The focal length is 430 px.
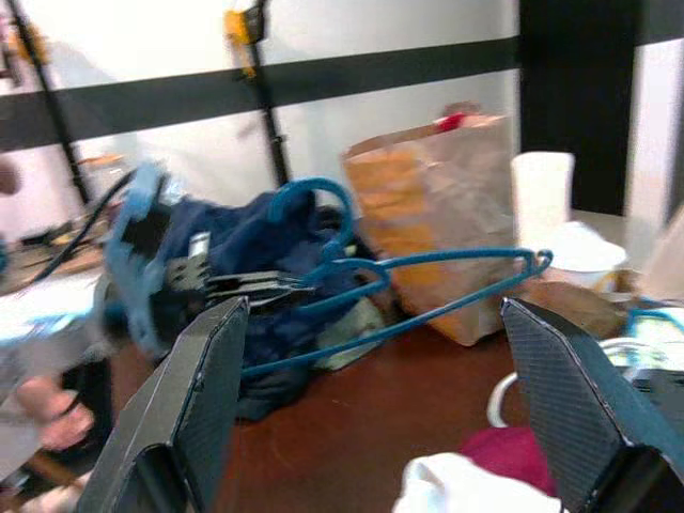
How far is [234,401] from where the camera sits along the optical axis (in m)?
0.093

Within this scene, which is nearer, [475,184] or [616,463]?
[616,463]

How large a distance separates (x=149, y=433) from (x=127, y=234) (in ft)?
0.757

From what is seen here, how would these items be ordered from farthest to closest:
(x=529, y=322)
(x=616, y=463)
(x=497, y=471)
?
(x=497, y=471), (x=529, y=322), (x=616, y=463)

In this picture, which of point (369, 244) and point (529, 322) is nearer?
point (529, 322)

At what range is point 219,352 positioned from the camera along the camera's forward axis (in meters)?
0.086

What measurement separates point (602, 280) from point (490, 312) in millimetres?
130

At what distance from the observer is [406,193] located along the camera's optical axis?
54.6 centimetres

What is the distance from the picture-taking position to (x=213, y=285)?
0.328 m

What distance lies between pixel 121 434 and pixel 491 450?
29.5cm

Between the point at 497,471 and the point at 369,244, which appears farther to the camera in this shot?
the point at 369,244

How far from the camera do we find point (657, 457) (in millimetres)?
63

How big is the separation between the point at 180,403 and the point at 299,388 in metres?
0.465

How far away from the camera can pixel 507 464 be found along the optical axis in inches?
11.22

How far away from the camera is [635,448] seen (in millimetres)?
64

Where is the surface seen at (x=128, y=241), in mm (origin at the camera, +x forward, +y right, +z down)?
(271, -132, -5)

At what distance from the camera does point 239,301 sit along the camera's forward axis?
4.15 inches

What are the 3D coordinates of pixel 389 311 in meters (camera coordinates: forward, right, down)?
(0.629, 0.072, 0.091)

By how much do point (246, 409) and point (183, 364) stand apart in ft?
1.463

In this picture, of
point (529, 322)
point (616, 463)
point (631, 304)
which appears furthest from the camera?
point (631, 304)

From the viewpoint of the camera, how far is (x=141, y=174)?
27.8 cm

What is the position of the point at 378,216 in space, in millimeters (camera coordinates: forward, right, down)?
(582, 52, -43)

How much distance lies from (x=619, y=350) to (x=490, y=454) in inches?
9.18
